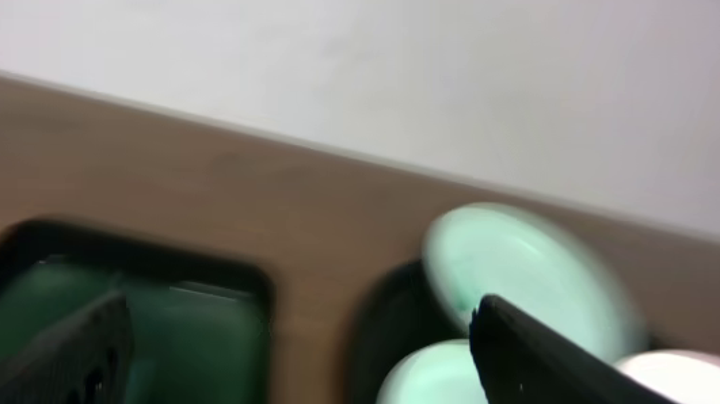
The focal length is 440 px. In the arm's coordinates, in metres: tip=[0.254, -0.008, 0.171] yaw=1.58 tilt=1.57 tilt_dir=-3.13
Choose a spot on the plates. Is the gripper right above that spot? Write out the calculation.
Plates: at (517, 271)
Where the gripper would land: below the picture
Gap right in the picture ≈ 0.260 m
Gap up in the picture ≈ 0.272 m
Picture right, in the arm's axes = (cos(yaw), sin(yaw)) = (cos(1.58), sin(1.58)) = (-0.009, 1.000)
Picture up, in the arm's axes = (-sin(yaw), cos(yaw)) = (-1.000, -0.009)
Move = gap right · picture right + gap up · picture up = 0.260 · (-0.009, 1.000) + 0.272 · (-1.000, -0.009) = (-0.274, 0.258) m
New position = tip + move = (0.254, -0.008) + (-0.274, 0.258) = (-0.020, 0.250) m
Distance to move = √((-0.274)² + 0.258²) = 0.376 m
Lined up (within 0.02 m)? 0.376 ≥ 0.02, so no
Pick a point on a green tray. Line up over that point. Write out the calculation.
Green tray: at (179, 338)
Where the gripper would land: below the picture
Gap right in the picture ≈ -0.038 m
Gap up in the picture ≈ 0.140 m
Picture right, in the arm's axes = (cos(yaw), sin(yaw)) = (cos(1.58), sin(1.58)) = (-0.009, 1.000)
Picture up, in the arm's axes = (-sin(yaw), cos(yaw)) = (-1.000, -0.009)
Move = gap right · picture right + gap up · picture up = -0.038 · (-0.009, 1.000) + 0.140 · (-1.000, -0.009) = (-0.140, -0.039) m
New position = tip + move = (0.254, -0.008) + (-0.140, -0.039) = (0.114, -0.047) m
Distance to move = √((-0.140)² + (-0.039)²) = 0.145 m
Lined up to begin with (within 0.02 m)? 0.145 ≥ 0.02, so no
